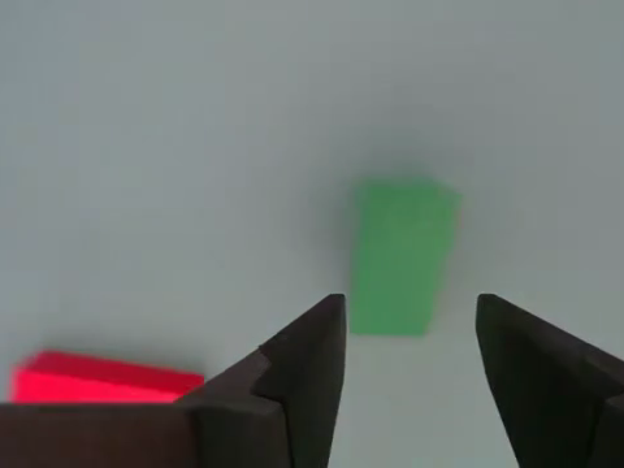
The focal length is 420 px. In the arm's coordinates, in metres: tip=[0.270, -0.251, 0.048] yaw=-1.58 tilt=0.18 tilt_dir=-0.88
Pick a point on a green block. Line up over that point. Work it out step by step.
Green block: pixel (406, 207)
Spot straight below the gripper: (384, 261)
Gap right in the image ≈ 0.008 m
Gap up in the image ≈ 0.020 m
Image right, in the arm's axes = (cos(yaw), sin(yaw)) = (cos(-1.58), sin(-1.58)) = (-0.009, -1.000)
Image up, in the arm's axes = (-sin(yaw), cos(yaw)) = (1.000, -0.009)
Move = gap right × image right + gap up × image up = 0.008 × (-0.009, -1.000) + 0.020 × (1.000, -0.009) = (0.020, -0.008) m
Goal = tip + move = (0.270, -0.251) + (0.020, -0.008) = (0.290, -0.259) m
Distance to move = √(0.020² + (-0.008)²) = 0.022 m
Already lined up (within 0.02 m)? 0.022 ≥ 0.02, so no
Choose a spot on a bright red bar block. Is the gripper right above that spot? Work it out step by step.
Bright red bar block: pixel (60, 377)
Spot straight below the gripper: (384, 261)
Gap right in the image ≈ -0.117 m
Gap up in the image ≈ -0.039 m
Image right, in the arm's axes = (cos(yaw), sin(yaw)) = (cos(-1.58), sin(-1.58)) = (-0.009, -1.000)
Image up, in the arm's axes = (-sin(yaw), cos(yaw)) = (1.000, -0.009)
Move = gap right × image right + gap up × image up = -0.117 × (-0.009, -1.000) + (-0.039) × (1.000, -0.009) = (-0.038, 0.117) m
Goal = tip + move = (0.270, -0.251) + (-0.038, 0.117) = (0.232, -0.134) m
Distance to move = √((-0.038)² + 0.117²) = 0.123 m
Lined up (within 0.02 m)? 0.123 ≥ 0.02, so no
